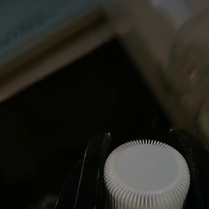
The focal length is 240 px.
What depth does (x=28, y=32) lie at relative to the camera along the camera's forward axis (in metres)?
0.64

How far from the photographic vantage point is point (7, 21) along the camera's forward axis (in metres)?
0.57

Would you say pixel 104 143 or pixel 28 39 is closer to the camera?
pixel 104 143

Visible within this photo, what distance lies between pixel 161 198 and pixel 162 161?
0.039 feet

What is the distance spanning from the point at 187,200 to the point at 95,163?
31mm

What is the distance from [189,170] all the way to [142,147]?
0.055 feet

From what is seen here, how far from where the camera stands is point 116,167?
0.07 meters

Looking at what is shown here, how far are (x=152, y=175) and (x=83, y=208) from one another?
0.02 meters

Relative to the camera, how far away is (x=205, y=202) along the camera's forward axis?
6.8cm

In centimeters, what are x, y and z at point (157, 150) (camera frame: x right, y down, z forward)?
(1.7, 1.5, 7.9)

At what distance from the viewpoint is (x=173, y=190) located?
2.68 inches

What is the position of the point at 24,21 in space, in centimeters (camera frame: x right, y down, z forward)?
(-19.6, -20.5, 60.0)

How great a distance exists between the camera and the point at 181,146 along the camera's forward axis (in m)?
0.09

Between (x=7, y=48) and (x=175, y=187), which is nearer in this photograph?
(x=175, y=187)

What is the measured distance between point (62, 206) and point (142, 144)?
0.03 m

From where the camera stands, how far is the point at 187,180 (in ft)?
0.23

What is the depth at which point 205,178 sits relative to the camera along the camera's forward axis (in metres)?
0.07

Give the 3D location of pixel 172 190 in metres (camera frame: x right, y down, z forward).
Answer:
(0.019, 0.024, 0.068)

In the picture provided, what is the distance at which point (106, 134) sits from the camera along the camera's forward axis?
0.324 ft

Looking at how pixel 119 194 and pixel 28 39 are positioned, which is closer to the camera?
pixel 119 194

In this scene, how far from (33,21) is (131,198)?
2.063 ft
